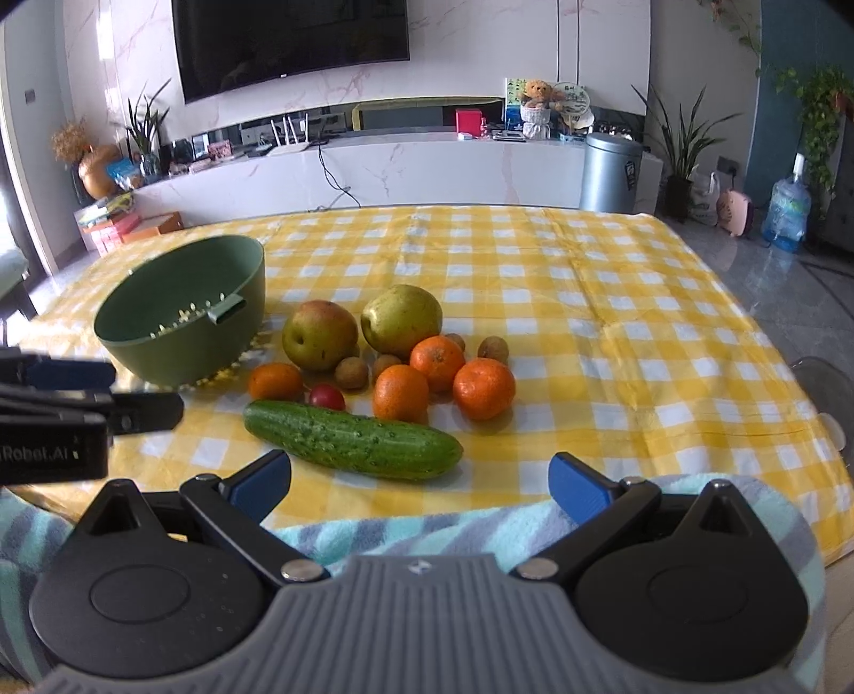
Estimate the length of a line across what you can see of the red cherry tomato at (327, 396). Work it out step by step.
Physical size ≈ 2.8 cm
Edges: (308, 393), (344, 399)
Size in the image = √((344 - 308)² + (399 - 393)²) = 36 px
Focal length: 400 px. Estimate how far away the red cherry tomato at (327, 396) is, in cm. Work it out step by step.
Distance from the camera = focal length · physical size / size in the image = 400 · 2.8 / 36 = 31.1 cm
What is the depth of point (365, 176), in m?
1.684
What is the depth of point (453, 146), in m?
1.573
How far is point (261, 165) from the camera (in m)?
1.649
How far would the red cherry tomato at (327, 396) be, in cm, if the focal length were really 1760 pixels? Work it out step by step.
Distance from the camera = focal length · physical size / size in the image = 1760 · 2.8 / 36 = 136.9 cm
